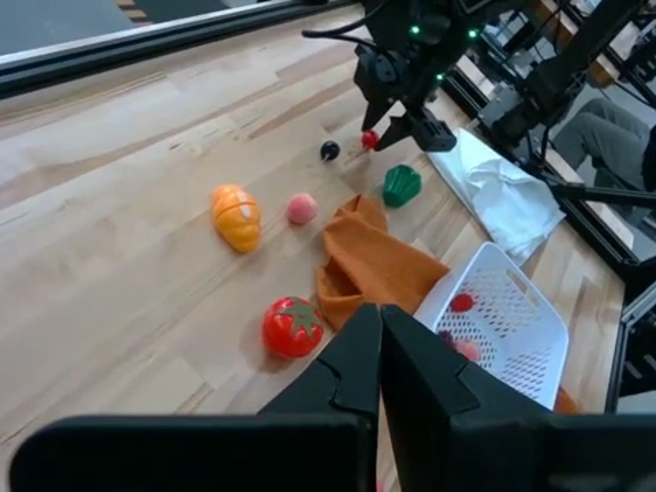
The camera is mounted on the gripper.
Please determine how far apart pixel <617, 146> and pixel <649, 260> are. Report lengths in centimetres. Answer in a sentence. The distance of pixel <617, 146> from pixel <649, 260> is about 121.2 centimeters.
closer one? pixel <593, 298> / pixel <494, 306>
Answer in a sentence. Between pixel <593, 298> and pixel <494, 306>, the lens is nearest to pixel <494, 306>.
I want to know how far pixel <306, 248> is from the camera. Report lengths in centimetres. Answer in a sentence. From where the picture was taken, pixel <306, 248> is about 48.4 centimeters away.
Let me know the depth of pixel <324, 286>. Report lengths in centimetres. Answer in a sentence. Pixel <324, 286> lies at roughly 45.7 centimeters from the camera.
